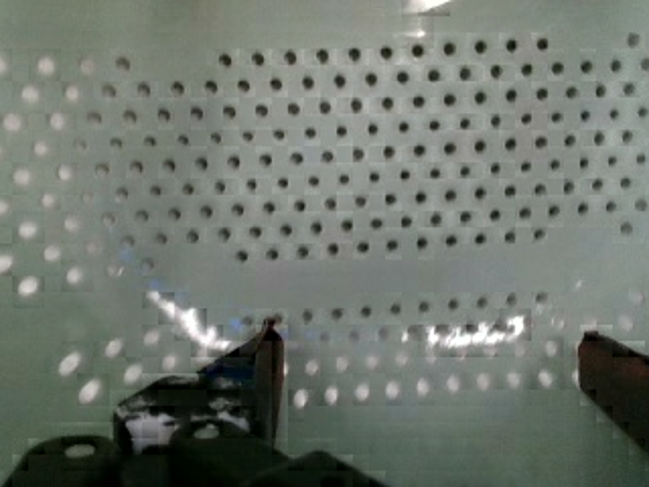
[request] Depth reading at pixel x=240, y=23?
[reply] Approximately 17.1 centimetres
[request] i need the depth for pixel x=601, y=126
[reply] Approximately 17.6 centimetres
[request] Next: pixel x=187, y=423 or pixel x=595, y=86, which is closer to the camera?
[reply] Pixel x=187, y=423
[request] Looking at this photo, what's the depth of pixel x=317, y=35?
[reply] Approximately 17.2 centimetres
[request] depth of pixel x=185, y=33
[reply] Approximately 17.1 centimetres
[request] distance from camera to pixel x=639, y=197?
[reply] Approximately 17.7 centimetres
